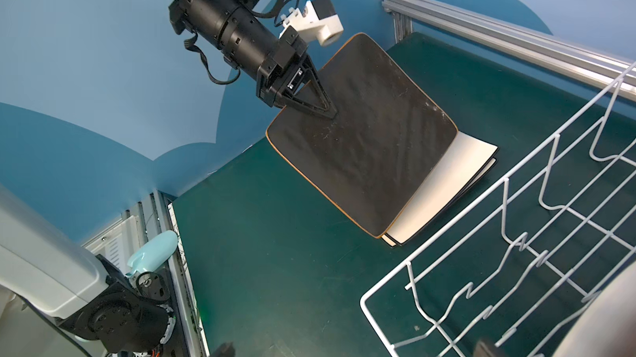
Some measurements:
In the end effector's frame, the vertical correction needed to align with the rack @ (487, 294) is 162 mm down.
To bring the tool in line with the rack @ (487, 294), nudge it right.
